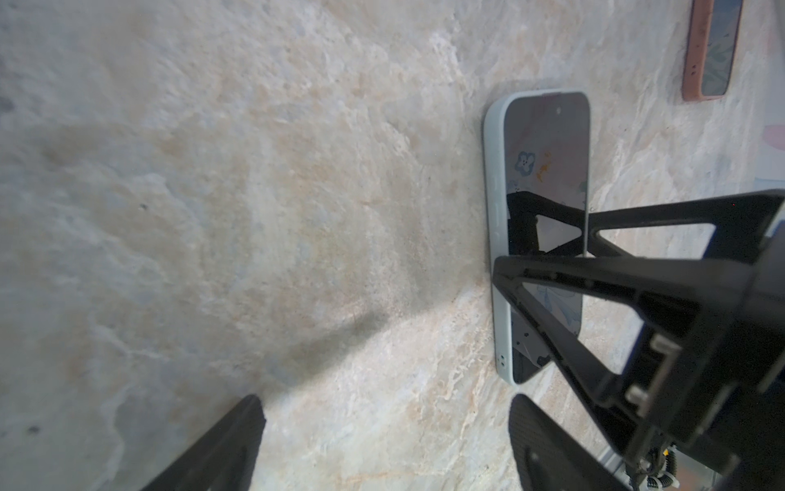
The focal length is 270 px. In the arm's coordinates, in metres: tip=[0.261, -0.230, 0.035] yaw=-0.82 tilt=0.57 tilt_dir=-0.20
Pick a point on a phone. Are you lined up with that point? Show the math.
Phone: pixel (701, 87)
Going straight down, the gripper lands at: (354, 370)
Error right in the image ≈ 0.300 m
Error up in the image ≈ 0.155 m
Image right, in the arm's axes = (cos(yaw), sin(yaw)) = (cos(-0.82), sin(-0.82)) = (0.682, -0.731)
Image up, in the arm's axes = (-sin(yaw), cos(yaw)) = (0.731, 0.682)
Move = error right × image right + error up × image up = 0.300 × (0.682, -0.731) + 0.155 × (0.731, 0.682) = (0.318, -0.114) m
New position = tip + move = (0.261, -0.230) + (0.318, -0.114) = (0.579, -0.344) m
Distance to move = √(0.318² + (-0.114)²) = 0.338 m
Lined up (within 0.02 m)? 0.338 ≥ 0.02, so no
